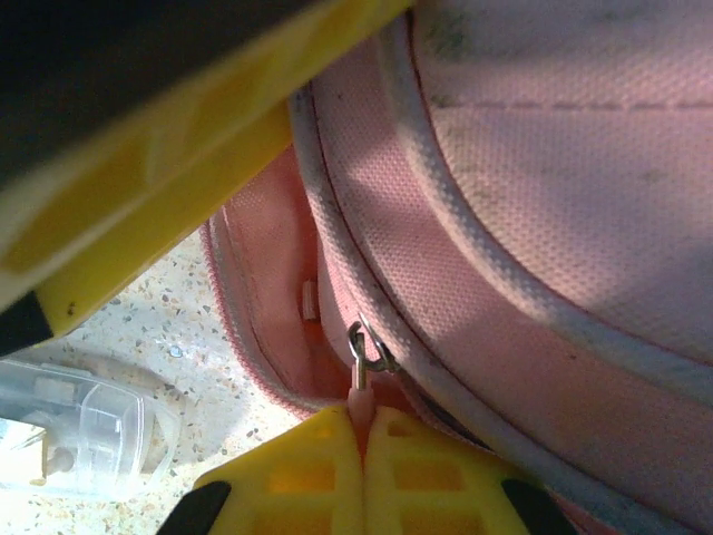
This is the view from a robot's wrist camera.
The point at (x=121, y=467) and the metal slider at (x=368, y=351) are 4.8 inches apart.
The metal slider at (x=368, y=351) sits 3.4 inches from the camera.
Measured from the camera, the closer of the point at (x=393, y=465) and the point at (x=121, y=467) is the point at (x=393, y=465).
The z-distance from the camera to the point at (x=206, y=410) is 6.3 inches.
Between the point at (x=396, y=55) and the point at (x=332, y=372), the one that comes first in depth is the point at (x=396, y=55).
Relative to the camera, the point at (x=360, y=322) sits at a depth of 3.3 inches.
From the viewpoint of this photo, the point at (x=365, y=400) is 3.2 inches away.
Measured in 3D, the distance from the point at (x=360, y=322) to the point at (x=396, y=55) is 1.9 inches.
